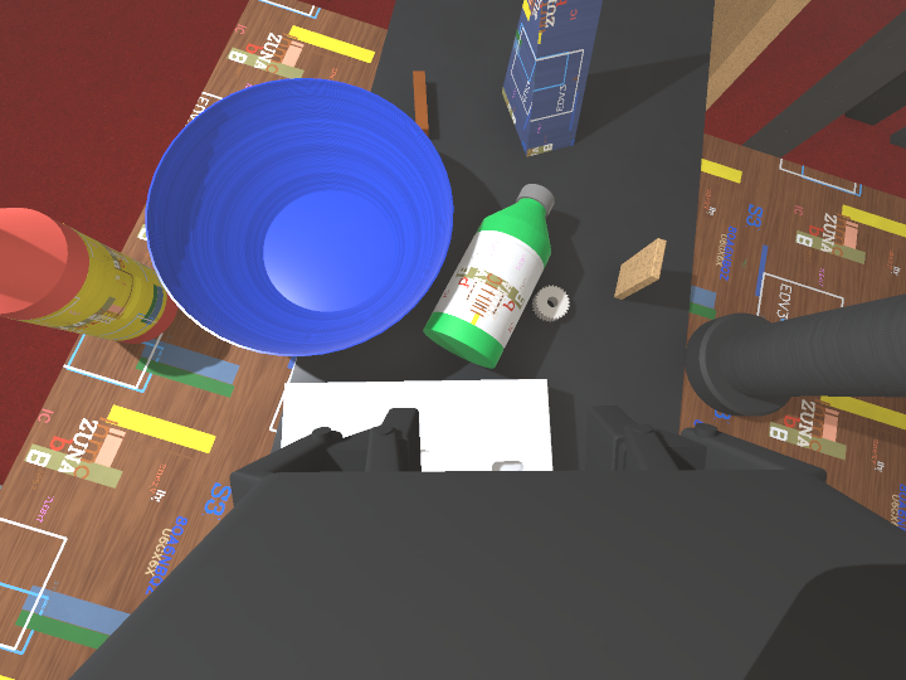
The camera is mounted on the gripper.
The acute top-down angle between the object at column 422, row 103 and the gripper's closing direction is 87°.
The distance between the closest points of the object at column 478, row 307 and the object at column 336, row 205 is 2 centimeters.
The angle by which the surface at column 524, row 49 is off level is 90°.
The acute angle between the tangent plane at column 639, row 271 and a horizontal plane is 90°.
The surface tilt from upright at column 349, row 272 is 90°.
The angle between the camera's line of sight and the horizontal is 79°.
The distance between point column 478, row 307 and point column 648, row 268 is 14 centimeters.
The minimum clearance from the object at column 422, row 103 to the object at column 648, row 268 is 22 centimeters.
